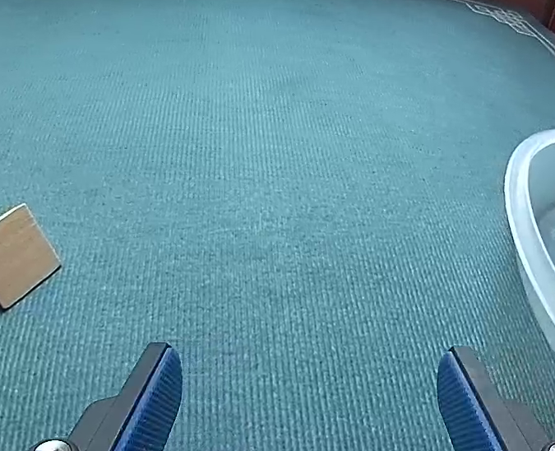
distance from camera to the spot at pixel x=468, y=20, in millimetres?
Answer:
458 mm
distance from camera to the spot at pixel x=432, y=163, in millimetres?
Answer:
266 mm
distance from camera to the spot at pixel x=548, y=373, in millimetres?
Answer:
179 mm
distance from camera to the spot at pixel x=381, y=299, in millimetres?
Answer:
195 mm
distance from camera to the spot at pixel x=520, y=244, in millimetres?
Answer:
181 mm
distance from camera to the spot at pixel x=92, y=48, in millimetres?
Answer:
293 mm
